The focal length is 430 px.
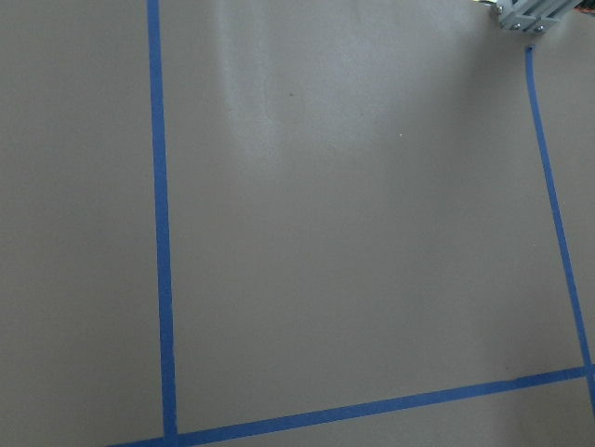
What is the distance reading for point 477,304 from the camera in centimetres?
41.3

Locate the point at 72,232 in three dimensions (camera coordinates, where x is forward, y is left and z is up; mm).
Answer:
(335, 175, -5)

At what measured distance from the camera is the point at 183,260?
1.157 ft

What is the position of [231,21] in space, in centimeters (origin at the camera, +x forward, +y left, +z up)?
(40.1, 6.1, 18.9)

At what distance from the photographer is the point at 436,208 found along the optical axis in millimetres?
421

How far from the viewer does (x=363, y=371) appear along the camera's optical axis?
373 mm

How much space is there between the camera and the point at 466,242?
0.422 metres

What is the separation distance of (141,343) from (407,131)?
0.309 m

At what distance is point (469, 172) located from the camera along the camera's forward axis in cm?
43.8

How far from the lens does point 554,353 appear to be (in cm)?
42.5

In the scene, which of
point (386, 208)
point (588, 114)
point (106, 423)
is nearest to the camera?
point (106, 423)

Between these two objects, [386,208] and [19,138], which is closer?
[19,138]

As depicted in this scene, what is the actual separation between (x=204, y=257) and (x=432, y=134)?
256 mm

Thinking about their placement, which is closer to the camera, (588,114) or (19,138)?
(19,138)

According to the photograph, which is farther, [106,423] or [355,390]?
[355,390]

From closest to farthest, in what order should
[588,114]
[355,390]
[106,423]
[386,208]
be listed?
1. [106,423]
2. [355,390]
3. [386,208]
4. [588,114]

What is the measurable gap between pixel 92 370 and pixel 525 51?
535 millimetres

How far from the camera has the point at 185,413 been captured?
1.090 ft

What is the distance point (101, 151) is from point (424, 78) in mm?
318

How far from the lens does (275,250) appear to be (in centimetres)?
37.3

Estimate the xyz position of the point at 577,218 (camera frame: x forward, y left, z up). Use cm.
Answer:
(46.2, -30.1, 0.8)

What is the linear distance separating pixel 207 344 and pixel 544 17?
0.482 metres

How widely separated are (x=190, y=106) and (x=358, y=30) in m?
0.190
